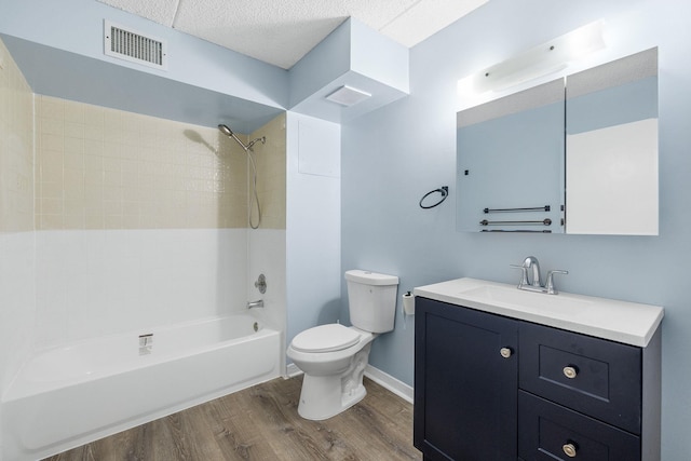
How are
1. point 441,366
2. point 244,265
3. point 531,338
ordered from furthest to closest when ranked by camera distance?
point 244,265 > point 441,366 > point 531,338

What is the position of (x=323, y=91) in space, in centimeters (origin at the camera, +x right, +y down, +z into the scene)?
(-15, -91, 206)

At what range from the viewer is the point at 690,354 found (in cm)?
110

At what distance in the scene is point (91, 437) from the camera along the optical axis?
5.56ft

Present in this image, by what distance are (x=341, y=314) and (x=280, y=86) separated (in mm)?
1871

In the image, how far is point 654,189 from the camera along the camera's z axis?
1135mm

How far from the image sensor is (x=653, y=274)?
3.83 ft

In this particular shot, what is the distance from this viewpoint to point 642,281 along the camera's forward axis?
1190 mm

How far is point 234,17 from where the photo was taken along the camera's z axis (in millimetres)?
1778

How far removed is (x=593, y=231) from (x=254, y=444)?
1.91 meters

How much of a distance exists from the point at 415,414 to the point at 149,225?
231cm

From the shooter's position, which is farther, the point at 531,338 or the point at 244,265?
the point at 244,265

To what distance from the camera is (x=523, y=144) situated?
1.49 meters

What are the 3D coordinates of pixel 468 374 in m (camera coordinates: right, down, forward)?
(0.50, 0.59, 1.28)

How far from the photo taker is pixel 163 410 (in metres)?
1.90

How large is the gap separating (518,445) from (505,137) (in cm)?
132

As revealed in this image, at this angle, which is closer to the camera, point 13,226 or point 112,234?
point 13,226

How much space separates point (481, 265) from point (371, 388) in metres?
1.20

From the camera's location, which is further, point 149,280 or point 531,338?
point 149,280

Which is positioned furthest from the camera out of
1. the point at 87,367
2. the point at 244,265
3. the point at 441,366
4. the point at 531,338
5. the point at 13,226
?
the point at 244,265

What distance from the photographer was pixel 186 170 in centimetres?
264

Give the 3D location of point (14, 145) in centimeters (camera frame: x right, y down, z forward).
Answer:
(-177, -46, 168)

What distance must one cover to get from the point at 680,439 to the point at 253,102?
271cm
